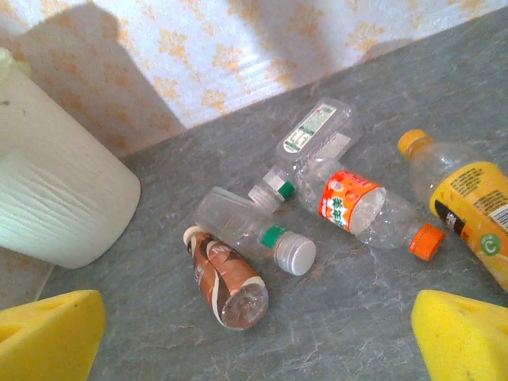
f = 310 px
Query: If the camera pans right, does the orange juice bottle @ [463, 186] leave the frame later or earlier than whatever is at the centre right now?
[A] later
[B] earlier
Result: [A] later
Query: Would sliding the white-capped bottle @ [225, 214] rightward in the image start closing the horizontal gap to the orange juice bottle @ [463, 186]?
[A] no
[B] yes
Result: [B] yes
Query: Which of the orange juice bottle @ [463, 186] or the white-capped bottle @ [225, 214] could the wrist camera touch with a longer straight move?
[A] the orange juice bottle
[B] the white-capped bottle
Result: [B] the white-capped bottle
